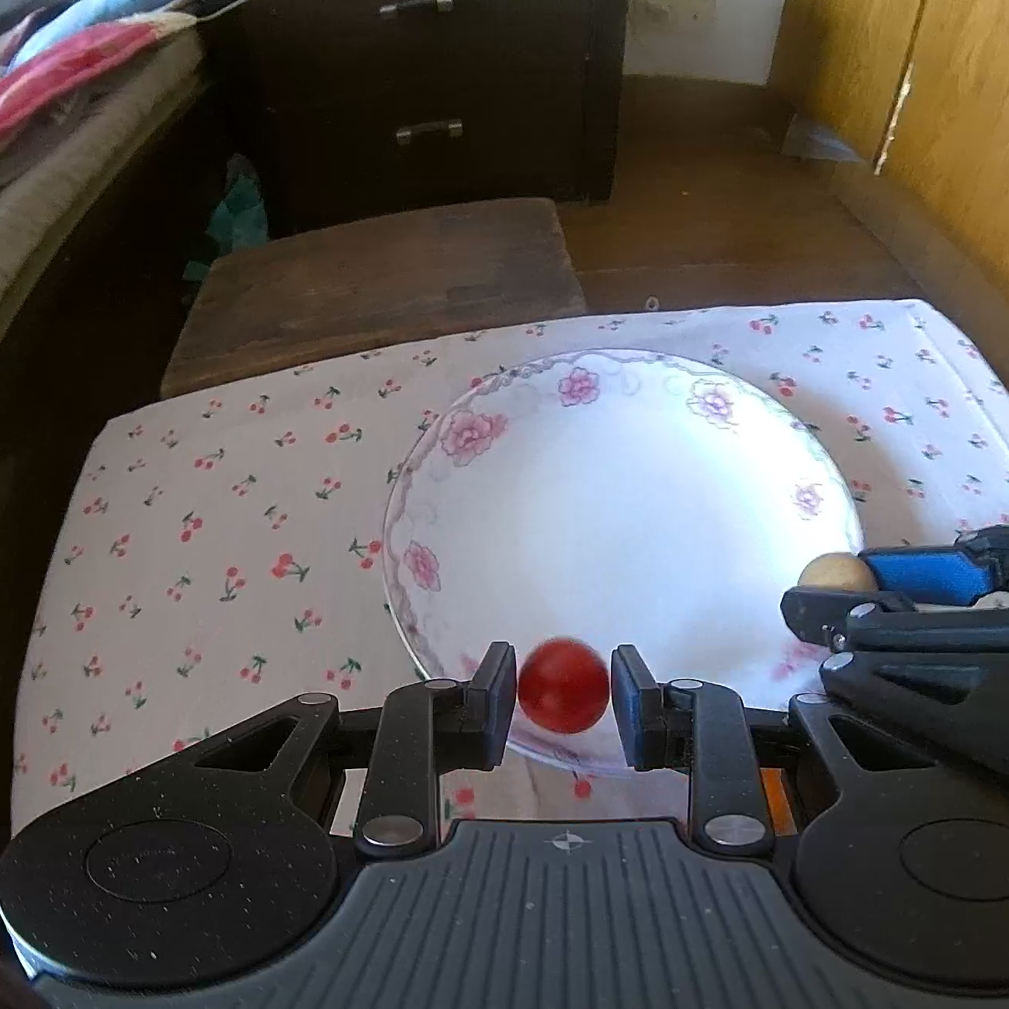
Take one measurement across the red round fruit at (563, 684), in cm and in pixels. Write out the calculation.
Real size ≈ 2.5 cm
Edges: (563, 638), (563, 734)
Size in pixels = 734 - 638 = 96 px
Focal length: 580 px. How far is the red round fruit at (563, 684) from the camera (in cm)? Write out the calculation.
Distance = focal length × real size / size in pixels = 580 × 2.5 / 96 = 15.1 cm
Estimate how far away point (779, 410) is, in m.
0.24
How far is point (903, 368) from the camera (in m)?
0.31
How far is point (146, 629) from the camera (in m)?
0.22
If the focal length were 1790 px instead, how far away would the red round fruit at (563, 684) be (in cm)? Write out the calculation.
Distance = focal length × real size / size in pixels = 1790 × 2.5 / 96 = 46.6 cm
